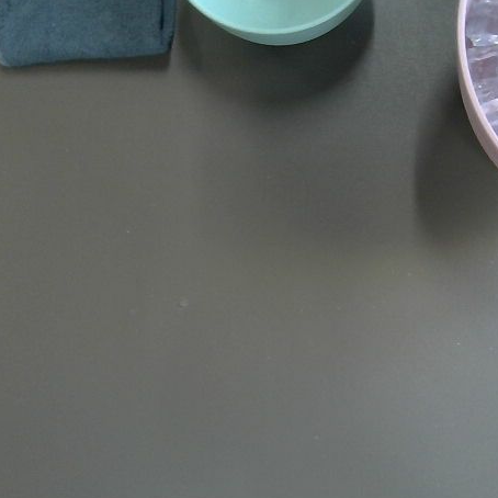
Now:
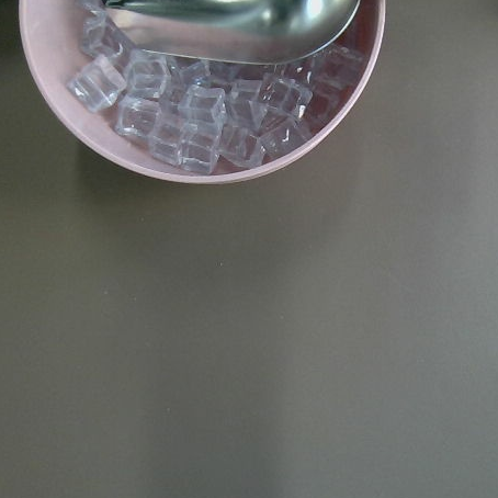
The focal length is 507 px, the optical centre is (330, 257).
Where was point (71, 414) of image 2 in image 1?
[433, 476]
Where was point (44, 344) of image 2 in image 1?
[397, 402]
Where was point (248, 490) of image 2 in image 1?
out of view
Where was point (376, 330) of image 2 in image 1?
out of view
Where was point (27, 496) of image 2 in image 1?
out of view
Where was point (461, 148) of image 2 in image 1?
out of view
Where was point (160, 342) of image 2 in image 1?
out of view
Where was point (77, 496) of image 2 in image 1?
out of view
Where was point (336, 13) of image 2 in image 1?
out of view
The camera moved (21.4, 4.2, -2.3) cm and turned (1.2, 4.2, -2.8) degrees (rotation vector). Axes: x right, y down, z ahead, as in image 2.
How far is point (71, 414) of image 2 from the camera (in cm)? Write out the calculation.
Match in image 1: (433, 476)
Lens distortion: small
Corrected for the turn = (433, 476) rotated by (-1.2, -4.2, 2.8) degrees = (385, 490)
Shift in x = 385 − 71 = 314 px
Pixels from centre = 385 − 330 = 55 px
Depth = (focal length × move right − pixels from centre × move ahead) / shift = (507 × 21.4 − 55 × (-2.3)) / 314 = (10849.8 − (-126.5)) / 314 = 10976.3 / 314 = 35.0 cm
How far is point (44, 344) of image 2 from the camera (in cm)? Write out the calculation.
Match in image 1: (397, 402)
Lens distortion: small
Corrected for the turn = (397, 402) rotated by (-1.2, -4.2, 2.8) degrees = (352, 415)
Shift in x = 352 − 44 = 308 px
Pixels from centre = 352 − 330 = 22 px
Depth = (focal length × move right − pixels from centre × move ahead) / shift = (507 × 21.4 − 22 × (-2.3)) / 308 = (10849.8 − (-50.6)) / 308 = 10900.4 / 308 = 35.4 cm
